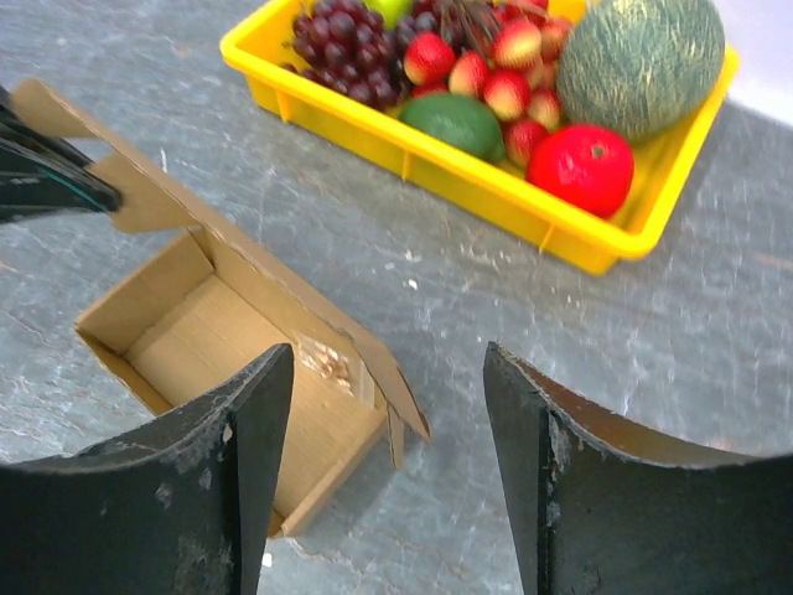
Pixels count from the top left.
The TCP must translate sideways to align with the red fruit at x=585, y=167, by fourteen centimetres to the right.
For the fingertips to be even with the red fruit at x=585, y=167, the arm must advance twenty centimetres.
